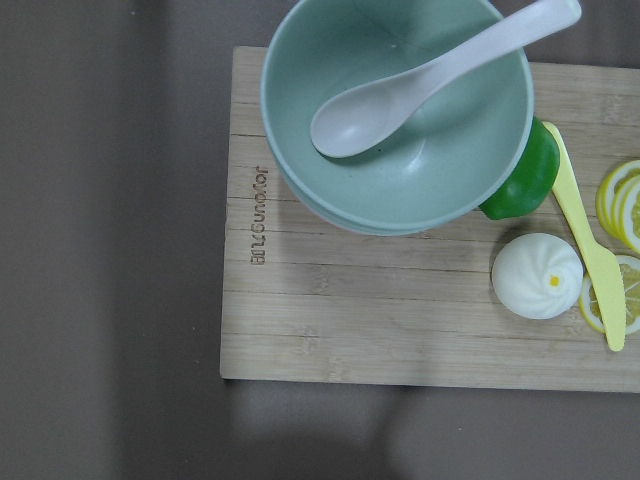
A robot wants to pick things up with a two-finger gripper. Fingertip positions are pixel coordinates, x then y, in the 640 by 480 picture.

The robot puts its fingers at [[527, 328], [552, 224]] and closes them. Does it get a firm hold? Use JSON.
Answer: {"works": true}

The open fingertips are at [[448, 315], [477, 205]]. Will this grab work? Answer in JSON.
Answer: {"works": false, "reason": "misses"}

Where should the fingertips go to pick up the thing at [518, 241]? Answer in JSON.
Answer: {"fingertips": [[518, 329], [541, 218]]}

